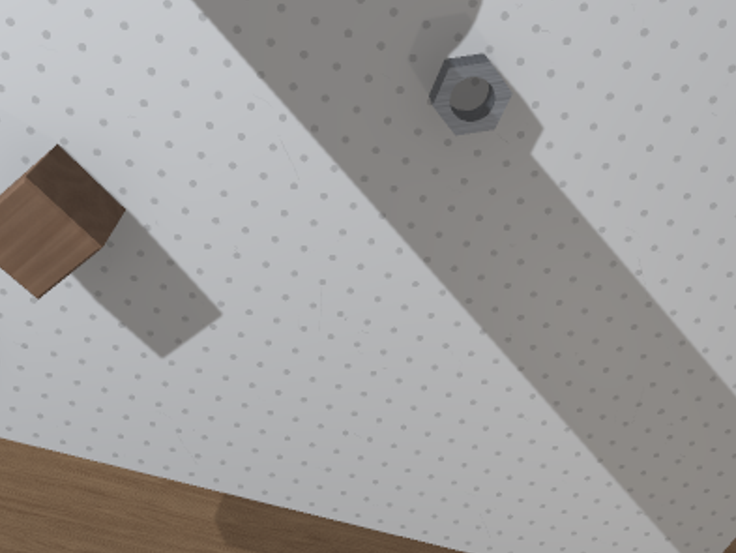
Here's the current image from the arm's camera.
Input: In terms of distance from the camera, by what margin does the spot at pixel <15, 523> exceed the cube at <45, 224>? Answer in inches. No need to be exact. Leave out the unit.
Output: 45
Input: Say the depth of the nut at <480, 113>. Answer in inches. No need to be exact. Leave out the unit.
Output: 14
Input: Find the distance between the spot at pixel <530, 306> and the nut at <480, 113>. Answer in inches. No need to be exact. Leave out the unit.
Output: 5
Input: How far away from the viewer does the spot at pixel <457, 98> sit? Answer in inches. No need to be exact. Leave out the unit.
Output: 14
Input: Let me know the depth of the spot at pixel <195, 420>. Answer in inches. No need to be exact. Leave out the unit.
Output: 18
